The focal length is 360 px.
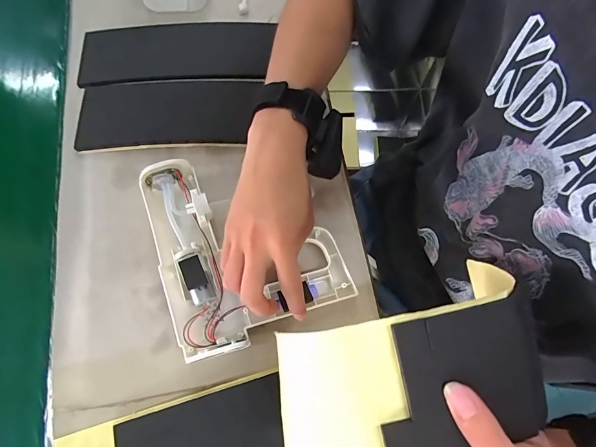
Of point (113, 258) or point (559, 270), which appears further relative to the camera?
point (113, 258)

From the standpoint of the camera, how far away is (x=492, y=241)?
1.120ft

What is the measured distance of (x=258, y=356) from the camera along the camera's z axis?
376 millimetres

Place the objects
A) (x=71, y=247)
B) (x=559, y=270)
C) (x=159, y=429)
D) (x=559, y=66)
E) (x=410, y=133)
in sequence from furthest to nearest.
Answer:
(x=410, y=133) → (x=71, y=247) → (x=159, y=429) → (x=559, y=270) → (x=559, y=66)

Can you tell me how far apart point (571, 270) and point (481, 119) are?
0.489ft

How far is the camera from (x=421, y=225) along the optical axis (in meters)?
0.435

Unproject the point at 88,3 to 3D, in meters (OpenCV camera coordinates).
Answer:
(-0.289, -0.303, 0.494)

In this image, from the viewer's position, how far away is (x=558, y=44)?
223mm

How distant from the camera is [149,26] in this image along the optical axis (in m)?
0.501

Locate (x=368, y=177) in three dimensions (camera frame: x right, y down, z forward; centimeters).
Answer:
(10.6, -7.0, 54.3)

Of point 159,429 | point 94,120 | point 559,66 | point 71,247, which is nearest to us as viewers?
point 559,66

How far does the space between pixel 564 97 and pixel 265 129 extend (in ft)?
0.718

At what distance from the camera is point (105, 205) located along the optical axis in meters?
0.410

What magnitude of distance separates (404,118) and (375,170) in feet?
2.680

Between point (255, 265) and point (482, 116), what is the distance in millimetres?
244

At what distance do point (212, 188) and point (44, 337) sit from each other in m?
0.819

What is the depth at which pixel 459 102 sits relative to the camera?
16.50 inches

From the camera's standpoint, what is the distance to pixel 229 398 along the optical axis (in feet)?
1.126

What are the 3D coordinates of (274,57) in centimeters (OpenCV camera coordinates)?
(-2.3, -16.3, 35.4)

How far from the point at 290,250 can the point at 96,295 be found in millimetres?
231

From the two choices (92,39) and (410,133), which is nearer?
(92,39)

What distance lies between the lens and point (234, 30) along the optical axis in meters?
0.503

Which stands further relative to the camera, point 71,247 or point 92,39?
point 92,39
